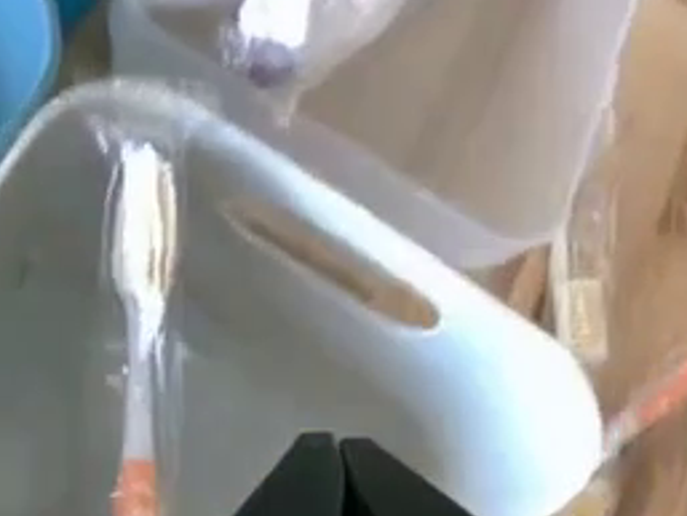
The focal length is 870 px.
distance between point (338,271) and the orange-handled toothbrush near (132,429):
5.9 cm.
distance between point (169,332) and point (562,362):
8.6 cm.
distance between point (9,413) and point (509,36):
21.6 cm.
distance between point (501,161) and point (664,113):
8.6 cm.
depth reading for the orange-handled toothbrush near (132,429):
18.3 cm.
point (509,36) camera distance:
32.4 cm.
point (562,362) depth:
19.4 cm.
